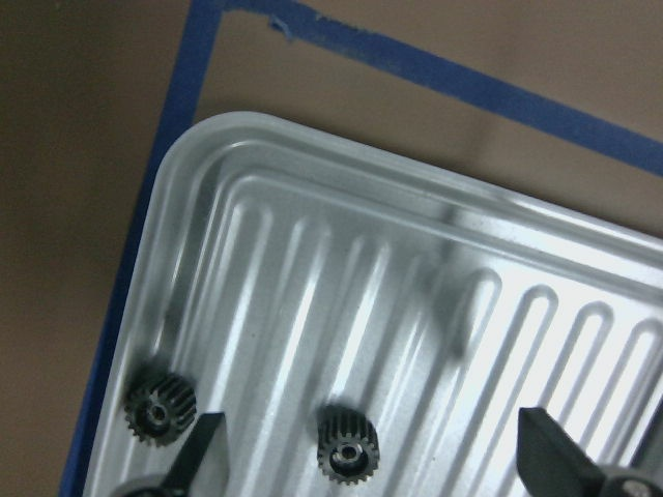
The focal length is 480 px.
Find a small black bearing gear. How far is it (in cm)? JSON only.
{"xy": [160, 408], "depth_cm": 16.2}
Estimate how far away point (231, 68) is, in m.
0.150
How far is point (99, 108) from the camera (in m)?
0.153
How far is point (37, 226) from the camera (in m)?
0.161
